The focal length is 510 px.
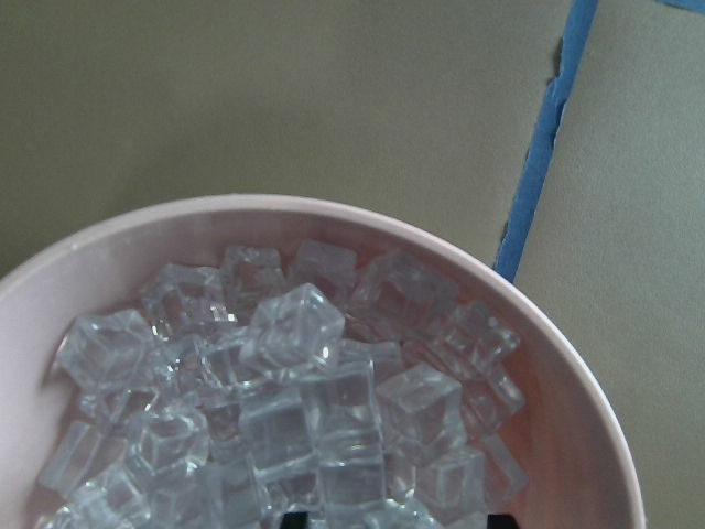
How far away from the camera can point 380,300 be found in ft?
0.528

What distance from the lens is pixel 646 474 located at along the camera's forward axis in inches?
9.15

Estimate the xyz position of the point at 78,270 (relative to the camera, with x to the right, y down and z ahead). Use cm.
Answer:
(-7.3, 0.2, 13.6)

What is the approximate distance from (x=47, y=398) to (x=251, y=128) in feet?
0.418

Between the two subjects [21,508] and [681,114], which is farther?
[681,114]

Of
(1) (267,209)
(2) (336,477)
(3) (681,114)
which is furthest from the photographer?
(3) (681,114)

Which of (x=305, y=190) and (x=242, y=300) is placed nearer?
(x=242, y=300)

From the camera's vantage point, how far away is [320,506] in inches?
6.65

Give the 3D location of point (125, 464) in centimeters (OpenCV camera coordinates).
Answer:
(-8.0, 7.0, 17.7)

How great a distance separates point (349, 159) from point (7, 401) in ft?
0.491

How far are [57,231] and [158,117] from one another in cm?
6.7

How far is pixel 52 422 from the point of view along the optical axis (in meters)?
0.182

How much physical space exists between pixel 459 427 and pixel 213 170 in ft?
0.467

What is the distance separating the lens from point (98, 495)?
0.174m

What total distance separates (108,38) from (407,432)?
19.6 centimetres

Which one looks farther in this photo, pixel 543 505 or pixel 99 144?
pixel 99 144

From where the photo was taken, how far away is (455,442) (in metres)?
0.166

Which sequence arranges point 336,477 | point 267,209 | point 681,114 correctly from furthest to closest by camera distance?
point 681,114
point 336,477
point 267,209

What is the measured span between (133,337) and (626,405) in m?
0.208

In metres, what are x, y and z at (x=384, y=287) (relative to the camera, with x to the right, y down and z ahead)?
(0.010, 0.008, 0.159)

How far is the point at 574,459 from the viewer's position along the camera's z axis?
151 mm

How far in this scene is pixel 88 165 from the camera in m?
0.218

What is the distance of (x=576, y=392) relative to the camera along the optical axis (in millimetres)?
131
